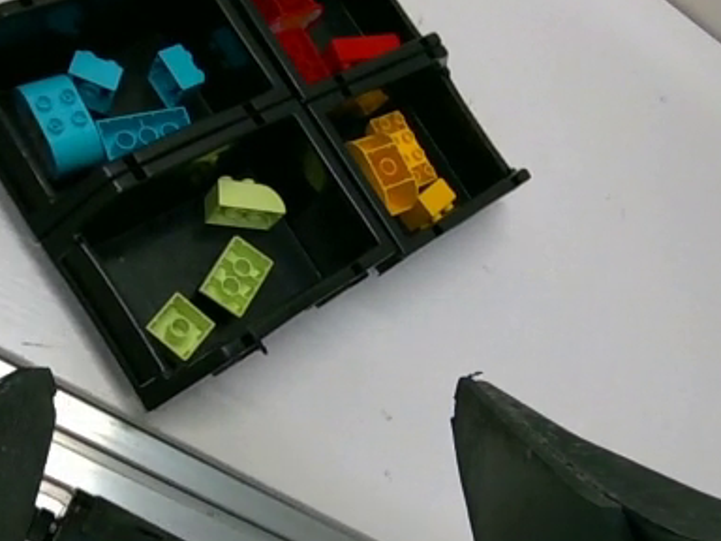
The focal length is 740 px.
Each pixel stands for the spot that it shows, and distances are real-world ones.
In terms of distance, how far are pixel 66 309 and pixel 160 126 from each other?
140 mm

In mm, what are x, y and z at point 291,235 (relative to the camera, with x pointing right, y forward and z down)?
(-51, 533, -25)

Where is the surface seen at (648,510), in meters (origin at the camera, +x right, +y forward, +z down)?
(0.031, 0.081, 0.026)

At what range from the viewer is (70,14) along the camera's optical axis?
0.437 meters

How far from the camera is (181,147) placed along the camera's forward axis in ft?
1.406

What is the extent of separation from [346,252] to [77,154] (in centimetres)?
18.3

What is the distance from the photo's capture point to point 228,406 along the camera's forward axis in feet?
1.544

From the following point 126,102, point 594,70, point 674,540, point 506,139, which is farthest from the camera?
point 594,70

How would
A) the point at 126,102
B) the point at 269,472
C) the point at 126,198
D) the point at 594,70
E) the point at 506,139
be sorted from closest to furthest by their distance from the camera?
the point at 126,198, the point at 269,472, the point at 126,102, the point at 506,139, the point at 594,70

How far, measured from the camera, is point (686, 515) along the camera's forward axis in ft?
0.263

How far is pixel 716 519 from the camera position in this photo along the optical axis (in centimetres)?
7.9

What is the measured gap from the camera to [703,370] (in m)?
0.699

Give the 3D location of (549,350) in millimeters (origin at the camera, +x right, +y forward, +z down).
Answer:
(152, 618, 66)

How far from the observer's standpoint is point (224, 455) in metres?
0.458

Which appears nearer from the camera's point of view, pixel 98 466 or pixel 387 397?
pixel 98 466

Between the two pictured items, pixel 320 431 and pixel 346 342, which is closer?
pixel 320 431

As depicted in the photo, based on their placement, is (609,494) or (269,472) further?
(269,472)

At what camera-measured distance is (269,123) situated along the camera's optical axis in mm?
461

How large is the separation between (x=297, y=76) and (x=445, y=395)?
0.829 feet

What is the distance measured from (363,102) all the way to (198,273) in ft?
0.556

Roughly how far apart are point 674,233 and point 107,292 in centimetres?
56.1

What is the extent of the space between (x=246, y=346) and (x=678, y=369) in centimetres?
44.4

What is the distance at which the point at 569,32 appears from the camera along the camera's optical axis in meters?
0.777
